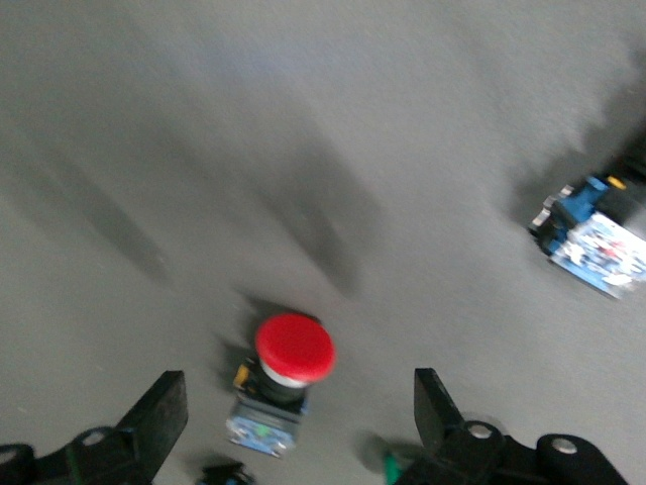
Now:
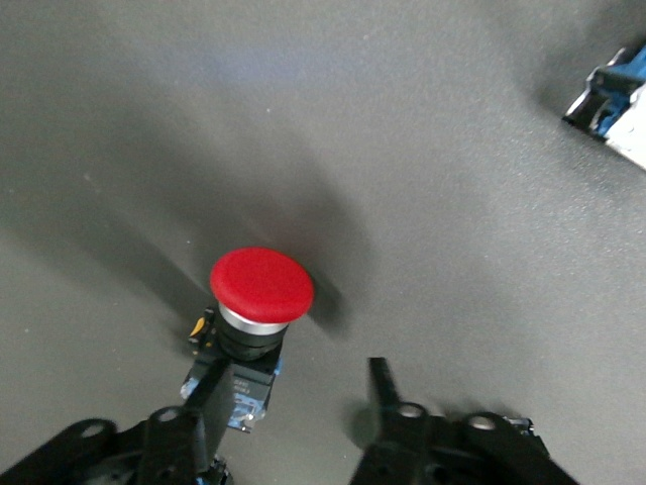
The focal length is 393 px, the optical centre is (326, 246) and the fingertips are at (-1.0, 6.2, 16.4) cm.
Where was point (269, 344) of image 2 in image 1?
[300, 394]
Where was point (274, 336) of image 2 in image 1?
[304, 386]
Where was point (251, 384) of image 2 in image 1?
[284, 422]
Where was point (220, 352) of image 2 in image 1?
[260, 396]
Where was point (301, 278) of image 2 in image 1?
[325, 343]
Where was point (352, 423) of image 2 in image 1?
[363, 449]
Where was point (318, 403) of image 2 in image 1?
[336, 432]
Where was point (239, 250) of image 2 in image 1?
[277, 316]
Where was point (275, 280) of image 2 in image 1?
[305, 346]
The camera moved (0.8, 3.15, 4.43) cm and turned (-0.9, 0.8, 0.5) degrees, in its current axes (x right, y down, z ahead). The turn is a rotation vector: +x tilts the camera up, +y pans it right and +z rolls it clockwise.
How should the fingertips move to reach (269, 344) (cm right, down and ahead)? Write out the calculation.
Same point in image 1: (300, 394)
Lens distortion: small
With the camera's turn undone = (300, 394) rotated by (0.9, -0.8, -0.5) degrees = (296, 387)
Disparity in y = 387 - 344 = 43 px
Pixels from centre = 387 - 246 = 141 px
Depth = (focal length * move down - pixels from centre * move ahead) / disparity = (393 * 3.15 - 141 * 4.43) / 43 = (1237.95 - 624.63) / 43 = 613.32 / 43 = 14.3 cm
Right of the camera = (x - centre x) * depth / focal length = (269 - 326) * 14.3 / 393 = -2.1 cm
Down from the camera = (y - centre y) * depth / focal length = (344 - 246) * 14.3 / 393 = 3.6 cm
From the fingertips = (right, down, depth) - fingertips = (-2.1, 3.6, 14.3) - (-1.0, 6.2, 16.4) = (-1.1, -2.6, -2.1) cm
Between the fingers? no
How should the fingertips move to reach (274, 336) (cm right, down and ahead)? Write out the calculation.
Same point in image 1: (304, 386)
Lens distortion: small
With the camera's turn undone = (304, 386) rotated by (0.9, -0.8, -0.5) degrees = (300, 379)
Disparity in y = 379 - 336 = 43 px
Pixels from centre = 379 - 246 = 133 px
Depth = (focal length * move down - pixels from centre * move ahead) / disparity = (393 * 3.15 - 133 * 4.43) / 43 = (1237.95 - 589.19) / 43 = 648.76 / 43 = 15.1 cm
Right of the camera = (x - centre x) * depth / focal length = (274 - 326) * 15.1 / 393 = -2.0 cm
Down from the camera = (y - centre y) * depth / focal length = (336 - 246) * 15.1 / 393 = 3.5 cm
From the fingertips = (right, down, depth) - fingertips = (-2.0, 3.5, 15.1) - (-1.0, 6.2, 16.4) = (-1.0, -2.7, -1.3) cm
Between the fingers? no
